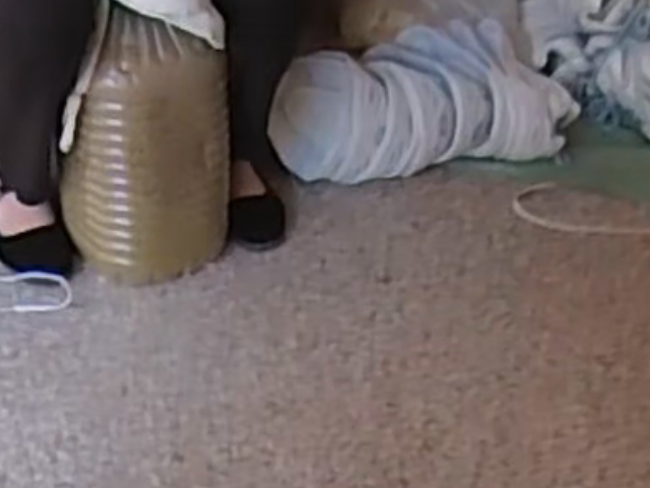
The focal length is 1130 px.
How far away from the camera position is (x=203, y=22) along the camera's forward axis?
117.4cm

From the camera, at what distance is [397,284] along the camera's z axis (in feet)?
4.659

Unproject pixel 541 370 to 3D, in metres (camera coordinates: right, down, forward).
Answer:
(0.255, 0.150, 1.315)

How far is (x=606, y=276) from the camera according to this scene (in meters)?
1.457

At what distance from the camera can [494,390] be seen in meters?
1.285

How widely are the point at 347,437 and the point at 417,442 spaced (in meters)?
0.077

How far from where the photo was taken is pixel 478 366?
131.4cm

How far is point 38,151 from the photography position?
1271 millimetres

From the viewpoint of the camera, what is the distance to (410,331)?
4.434ft

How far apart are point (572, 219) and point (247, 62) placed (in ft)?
1.691

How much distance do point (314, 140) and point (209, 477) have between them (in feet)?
1.833

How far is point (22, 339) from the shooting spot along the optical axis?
4.274 ft

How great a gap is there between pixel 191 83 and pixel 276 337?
0.306 meters

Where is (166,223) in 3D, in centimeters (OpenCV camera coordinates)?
(-18.6, -2.3, 134.7)

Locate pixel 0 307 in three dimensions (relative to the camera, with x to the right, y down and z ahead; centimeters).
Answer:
(-38.0, 7.7, 134.1)

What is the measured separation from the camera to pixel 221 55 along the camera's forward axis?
1.253 metres
